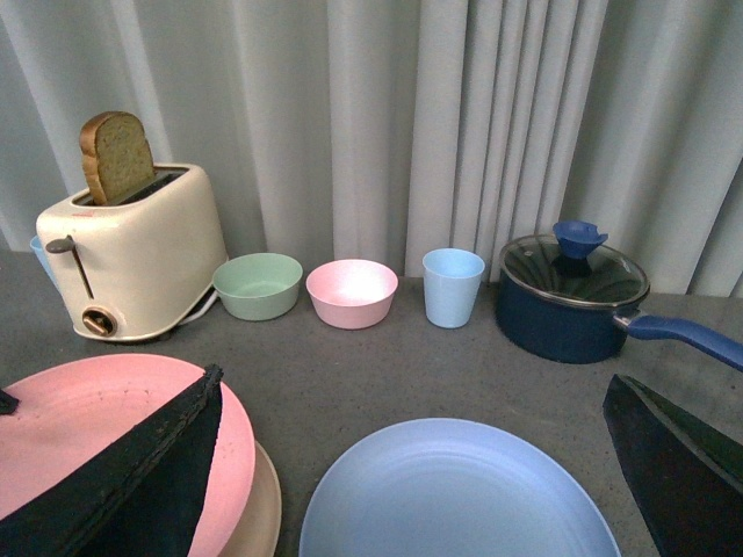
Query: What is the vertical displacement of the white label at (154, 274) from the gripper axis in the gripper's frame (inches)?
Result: not in frame
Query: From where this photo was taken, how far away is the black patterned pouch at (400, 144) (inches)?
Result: no black patterned pouch in this image
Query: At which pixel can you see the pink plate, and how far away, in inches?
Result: (103, 429), 16 inches
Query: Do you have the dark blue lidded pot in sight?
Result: yes
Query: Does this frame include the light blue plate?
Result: yes
